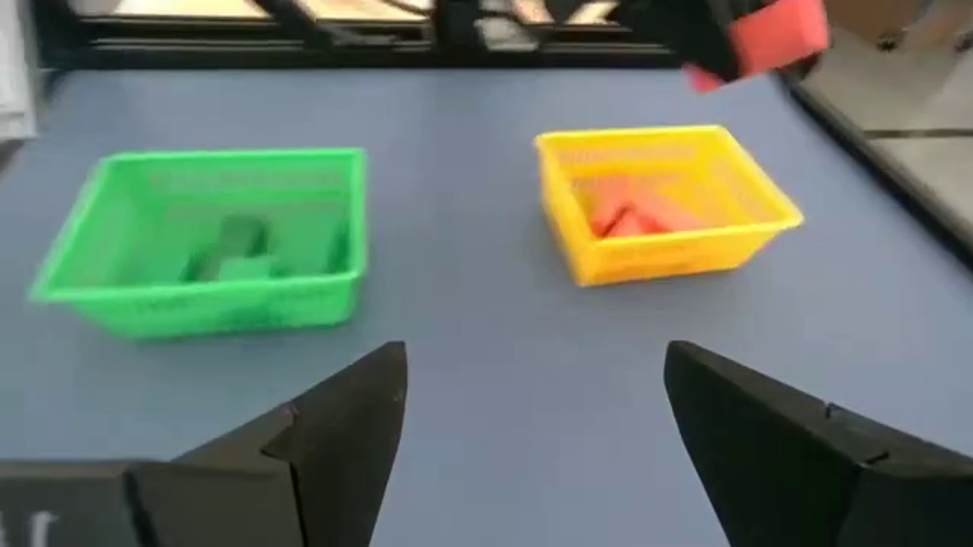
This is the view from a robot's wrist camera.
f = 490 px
Question: Which lateral side of the yellow tray @ (690, 160), as seen in the photo, are the fingertips on?
Answer: left

Question: Determine whether the green tray @ (160, 196) lies to the right or left of the gripper in image coordinates.
Answer: left

